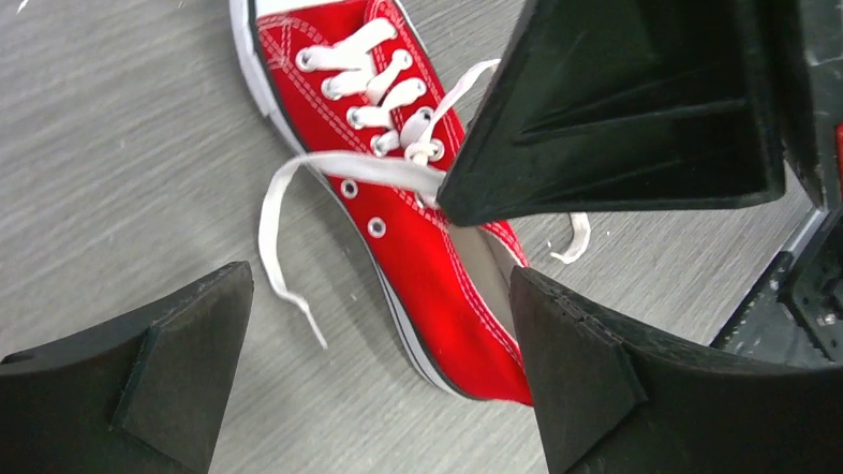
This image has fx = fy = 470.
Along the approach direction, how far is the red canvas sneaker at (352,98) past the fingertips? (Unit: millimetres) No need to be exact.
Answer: 91 millimeters.
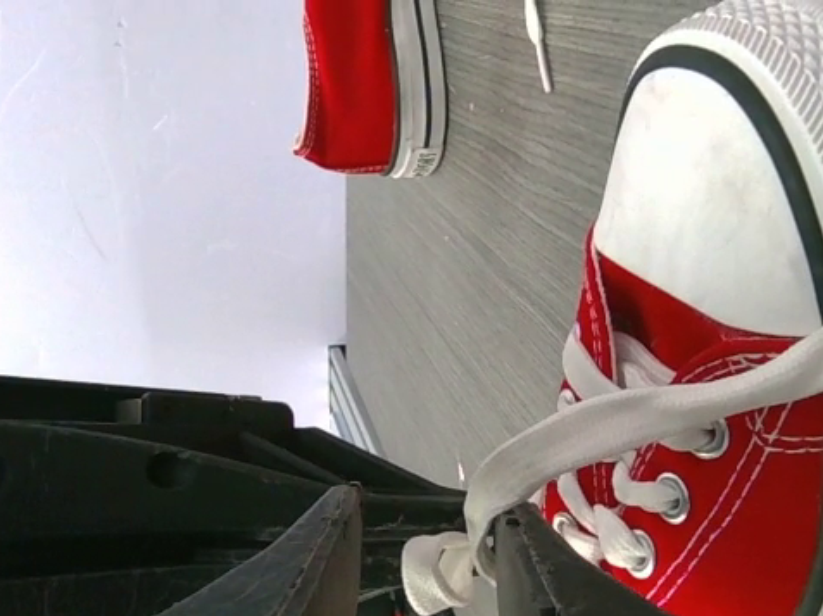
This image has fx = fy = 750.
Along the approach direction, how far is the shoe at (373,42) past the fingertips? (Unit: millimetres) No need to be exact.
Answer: 278 millimeters.
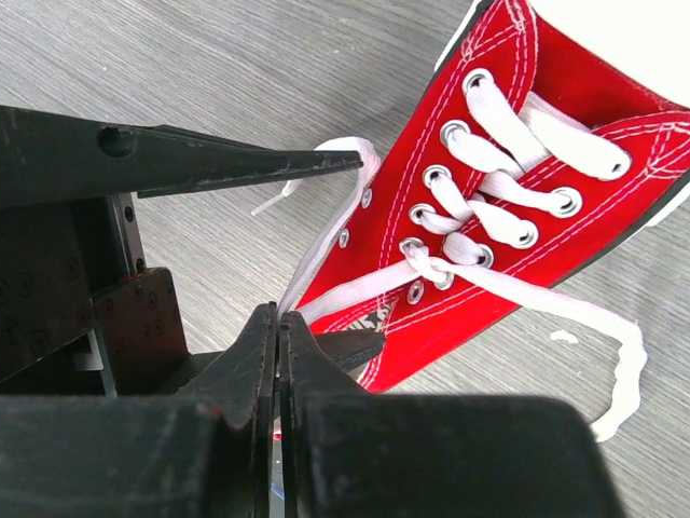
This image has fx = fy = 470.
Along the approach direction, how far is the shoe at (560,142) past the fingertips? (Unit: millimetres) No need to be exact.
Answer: 33 millimeters.
